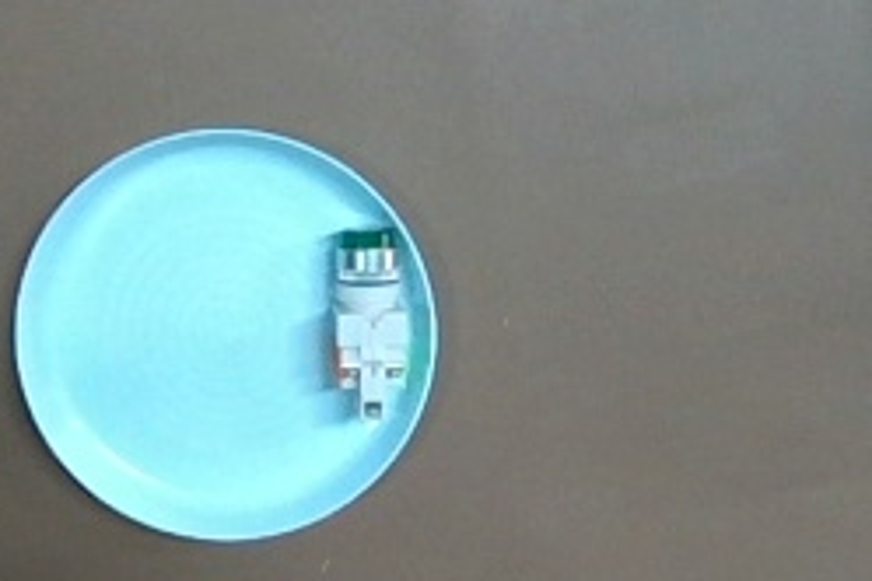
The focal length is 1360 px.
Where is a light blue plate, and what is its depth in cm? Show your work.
Position in the image: (180, 390)
Opposite edges: (79, 186), (374, 480)
Apparent span = √((374 - 79)² + (480 - 186)²) = 416 px
Physical span ≈ 18.6 cm
Depth = focal length × physical span / apparent span = 1360 × 18.6 / 416 = 60.8 cm
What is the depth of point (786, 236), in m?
0.608
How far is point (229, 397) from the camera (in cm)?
61.6
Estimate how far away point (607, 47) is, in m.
0.594
